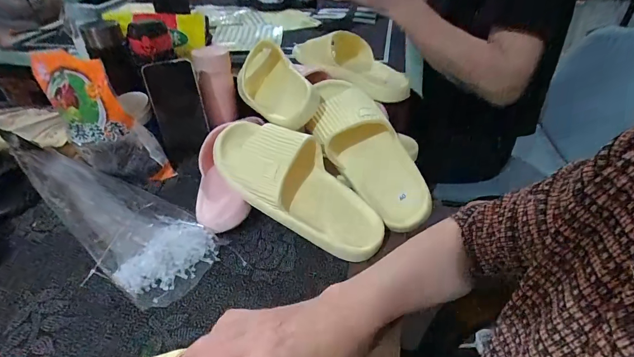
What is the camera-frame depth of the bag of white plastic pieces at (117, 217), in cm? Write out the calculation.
Opposite edges: (15, 145), (189, 291)
True span parallel to the image plane ≈ 32.7 cm
Apparent span = √((189 − 15)² + (291 − 145)²) = 227 px
Focal length ≈ 350 px
Distance = focal length × true span / apparent span = 350 × 32.7 / 227 = 50.4 cm
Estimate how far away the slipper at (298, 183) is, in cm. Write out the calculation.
Opposite edges: (218, 134), (384, 236)
True span parallel to the image plane ≈ 25.9 cm
Apparent span = √((384 − 218)² + (236 − 134)²) = 195 px
Distance = focal length × true span / apparent span = 350 × 25.9 / 195 = 46.5 cm
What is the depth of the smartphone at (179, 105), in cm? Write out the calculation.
Opposite edges: (163, 61), (192, 155)
True span parallel to the image plane ≈ 16.7 cm
Apparent span = √((192 − 163)² + (155 − 61)²) = 98 px
Distance = focal length × true span / apparent span = 350 × 16.7 / 98 = 59.6 cm
